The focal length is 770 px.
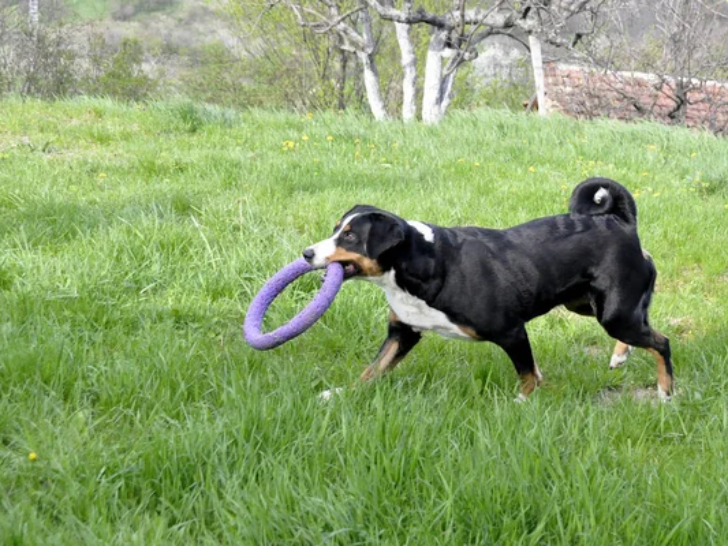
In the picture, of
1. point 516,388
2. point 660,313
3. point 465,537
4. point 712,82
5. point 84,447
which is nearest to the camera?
point 465,537

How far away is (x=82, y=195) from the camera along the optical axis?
236 inches

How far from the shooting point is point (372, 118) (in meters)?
10.1

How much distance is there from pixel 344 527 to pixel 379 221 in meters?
1.49

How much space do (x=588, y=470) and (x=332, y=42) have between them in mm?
18083

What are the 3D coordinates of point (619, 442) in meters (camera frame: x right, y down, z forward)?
(1.04, 0.70, 3.18)

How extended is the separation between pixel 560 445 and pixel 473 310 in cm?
83

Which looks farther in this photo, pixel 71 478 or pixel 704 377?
pixel 704 377

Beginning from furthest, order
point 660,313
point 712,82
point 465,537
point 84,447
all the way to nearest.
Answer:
point 712,82 → point 660,313 → point 84,447 → point 465,537

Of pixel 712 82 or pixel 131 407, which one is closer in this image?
pixel 131 407

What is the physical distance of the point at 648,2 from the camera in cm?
1582

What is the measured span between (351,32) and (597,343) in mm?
11853

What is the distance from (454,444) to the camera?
282 centimetres

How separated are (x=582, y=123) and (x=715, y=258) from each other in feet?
17.1

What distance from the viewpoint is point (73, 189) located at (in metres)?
6.08

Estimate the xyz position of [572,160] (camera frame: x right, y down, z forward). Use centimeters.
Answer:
(225, -122, 837)

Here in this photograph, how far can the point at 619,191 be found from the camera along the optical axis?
3.89m

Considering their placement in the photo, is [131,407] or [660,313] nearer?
[131,407]

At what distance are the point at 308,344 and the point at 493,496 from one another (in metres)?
1.86

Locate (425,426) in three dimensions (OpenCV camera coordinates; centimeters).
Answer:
(23, 57, 289)

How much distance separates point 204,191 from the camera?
624 cm

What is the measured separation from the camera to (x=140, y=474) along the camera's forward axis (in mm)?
2602

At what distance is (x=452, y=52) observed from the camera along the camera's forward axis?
1480 cm
